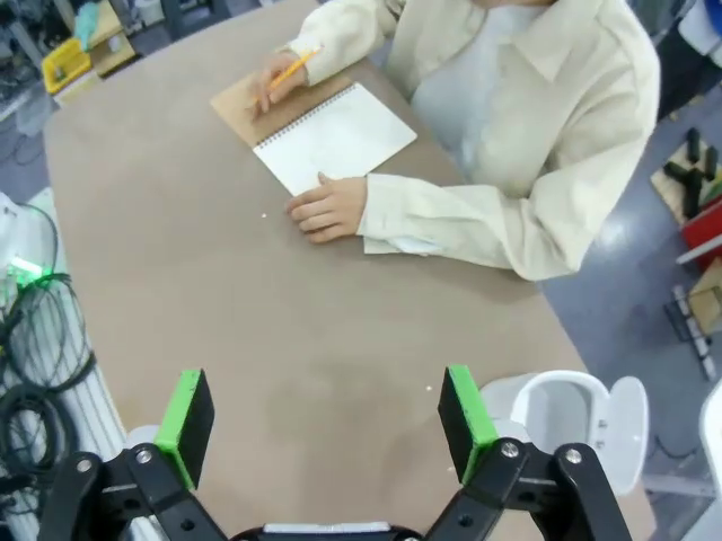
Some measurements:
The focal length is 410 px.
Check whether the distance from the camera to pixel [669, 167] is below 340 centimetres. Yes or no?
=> Yes.
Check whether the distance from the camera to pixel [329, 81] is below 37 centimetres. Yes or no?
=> No.
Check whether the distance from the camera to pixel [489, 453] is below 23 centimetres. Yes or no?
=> Yes.
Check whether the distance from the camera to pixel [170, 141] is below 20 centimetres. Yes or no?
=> No.
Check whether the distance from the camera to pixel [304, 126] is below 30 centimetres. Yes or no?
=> No.
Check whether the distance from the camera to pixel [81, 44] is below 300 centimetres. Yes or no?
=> Yes.
